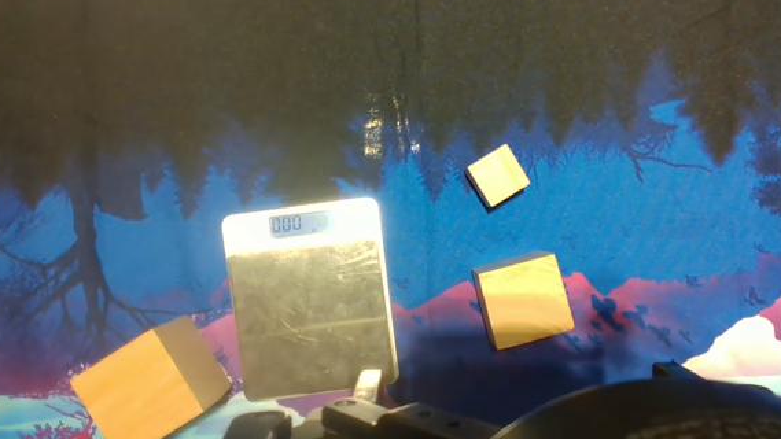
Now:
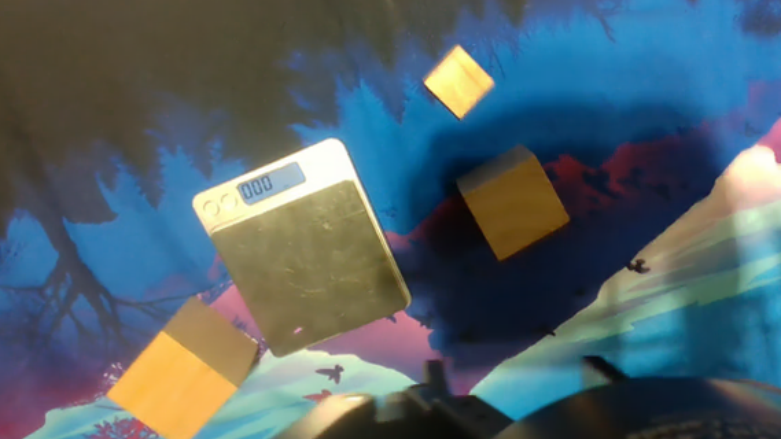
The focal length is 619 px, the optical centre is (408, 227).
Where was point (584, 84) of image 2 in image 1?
[608, 213]
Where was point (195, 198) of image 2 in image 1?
[226, 219]
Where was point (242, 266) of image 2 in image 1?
[247, 295]
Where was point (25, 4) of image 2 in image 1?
[141, 14]
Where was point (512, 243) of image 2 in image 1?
[513, 336]
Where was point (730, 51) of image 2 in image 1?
[745, 219]
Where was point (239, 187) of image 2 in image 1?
[270, 219]
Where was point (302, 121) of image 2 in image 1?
[346, 177]
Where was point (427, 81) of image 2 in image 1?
[470, 168]
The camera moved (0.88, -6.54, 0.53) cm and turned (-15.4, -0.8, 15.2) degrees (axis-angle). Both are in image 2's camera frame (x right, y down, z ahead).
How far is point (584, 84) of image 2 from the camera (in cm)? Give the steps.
In image 1: (608, 213)
Lens distortion: small
Corrected for the turn = (608, 213) rotated by (15.4, 0.8, -15.2) degrees = (595, -15)
Disparity in y = -15 - 84 = -99 px
Pixels from centre = -15 - 227 = -242 px
Depth = (focal length × move down - pixels from centre × move ahead) / disparity = (619 × (-6.54) - (-242) × 0.53) / (-99) = (-4048.26 - (-128.26)) / (-99) = -3920 / (-99) = 39.6 cm
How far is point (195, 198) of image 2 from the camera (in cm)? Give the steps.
In image 1: (226, 219)
Lens distortion: small
Corrected for the turn = (226, 219) rotated by (15.4, 0.8, -15.2) degrees = (212, 100)
Disparity in y = 100 - 198 = -98 px
Pixels from centre = 100 - 227 = -127 px
Depth = (focal length × move down - pixels from centre × move ahead) / disparity = (619 × (-6.54) - (-127) × 0.53) / (-98) = (-4048.26 - (-67.31)) / (-98) = -3980.95 / (-98) = 40.6 cm
